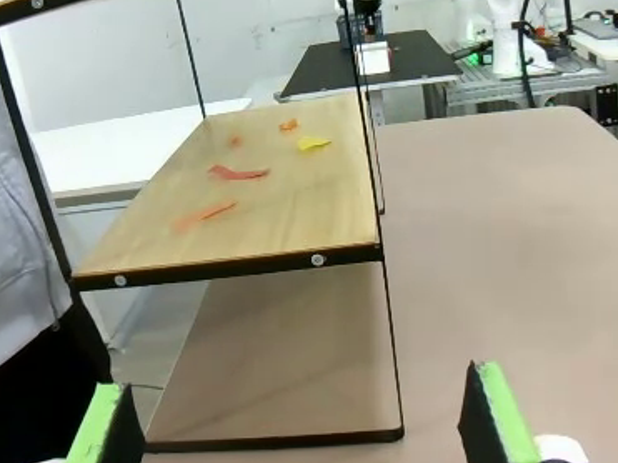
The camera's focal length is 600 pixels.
Estimate the extra distance from the camera to the surface at column 565, row 74 compared with the surface at column 265, row 307. Answer in a sentence.

Along the depth axis, the surface at column 565, row 74 lies beyond the surface at column 265, row 307 by 4 ft.

Does the surface at column 362, row 232 or the surface at column 239, row 17 sit farther from the camera? Answer in a sentence.

In this photo, of the surface at column 362, row 232 and the surface at column 239, row 17, the more distant one is the surface at column 239, row 17.

The surface at column 52, row 44 is how far from the camera? Answer in a sentence.

Looking through the camera, the surface at column 52, row 44 is about 7 ft away.

What depth does the camera see the surface at column 422, row 77 at? Answer in a sentence.

The surface at column 422, row 77 has a depth from the camera of 7 ft.

what is distance between the surface at column 362, row 232 and the surface at column 422, row 77
Answer in a sentence.

The distance separating the surface at column 362, row 232 and the surface at column 422, row 77 is roughly 6 ft.

